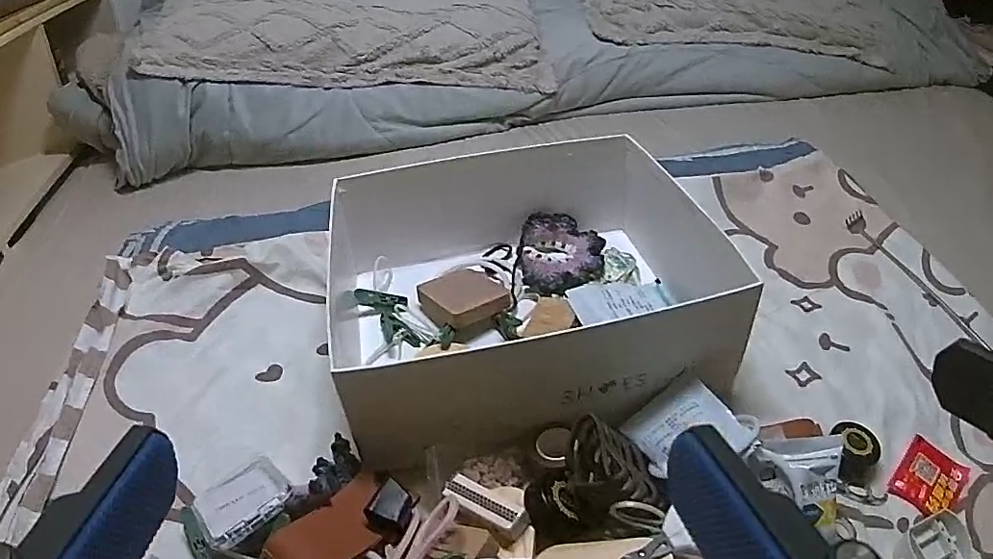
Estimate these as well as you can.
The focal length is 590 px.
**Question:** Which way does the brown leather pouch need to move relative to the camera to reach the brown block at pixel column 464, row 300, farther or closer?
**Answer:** farther

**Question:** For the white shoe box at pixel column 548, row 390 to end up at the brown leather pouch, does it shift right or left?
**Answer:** left

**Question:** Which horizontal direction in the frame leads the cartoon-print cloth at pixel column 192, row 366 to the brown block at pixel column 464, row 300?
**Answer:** right

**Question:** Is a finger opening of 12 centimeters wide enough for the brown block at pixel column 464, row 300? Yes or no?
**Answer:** Yes

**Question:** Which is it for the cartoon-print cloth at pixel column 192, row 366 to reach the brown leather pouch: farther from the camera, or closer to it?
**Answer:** closer

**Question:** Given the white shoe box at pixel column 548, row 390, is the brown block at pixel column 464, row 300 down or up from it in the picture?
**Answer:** up

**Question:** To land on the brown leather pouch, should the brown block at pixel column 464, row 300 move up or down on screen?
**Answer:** down

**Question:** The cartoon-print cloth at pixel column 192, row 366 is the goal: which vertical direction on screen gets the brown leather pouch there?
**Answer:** up

